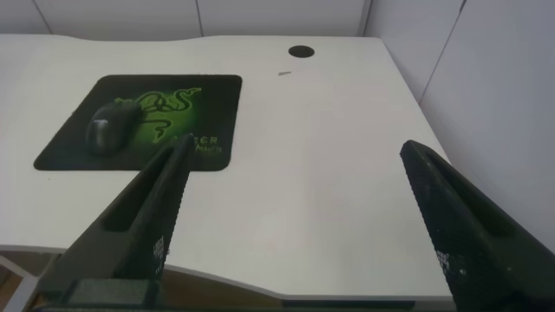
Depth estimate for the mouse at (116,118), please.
414 mm
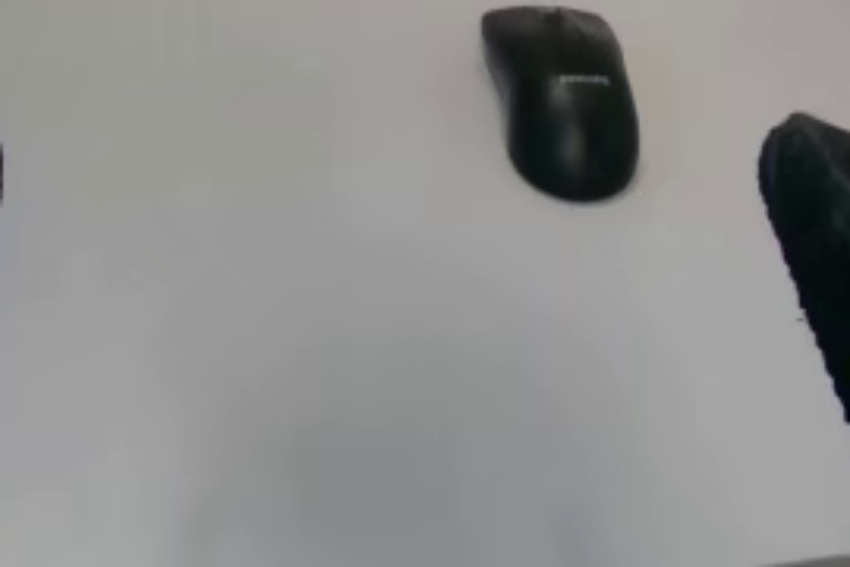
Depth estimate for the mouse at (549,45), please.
432 mm
